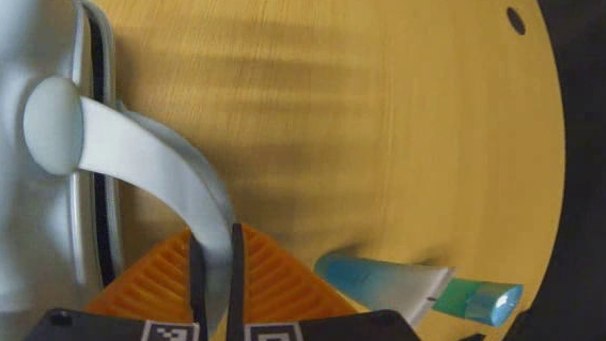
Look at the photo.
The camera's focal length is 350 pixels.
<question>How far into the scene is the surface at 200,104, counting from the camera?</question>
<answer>215 mm</answer>
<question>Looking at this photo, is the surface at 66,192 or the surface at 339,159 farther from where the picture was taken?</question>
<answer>the surface at 339,159</answer>
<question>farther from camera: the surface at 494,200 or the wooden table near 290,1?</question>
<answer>the surface at 494,200</answer>
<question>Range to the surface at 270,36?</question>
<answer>233 mm</answer>
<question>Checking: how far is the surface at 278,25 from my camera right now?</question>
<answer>235 mm</answer>
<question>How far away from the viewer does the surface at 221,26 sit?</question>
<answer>216 mm</answer>
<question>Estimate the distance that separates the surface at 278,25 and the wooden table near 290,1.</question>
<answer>27 mm</answer>
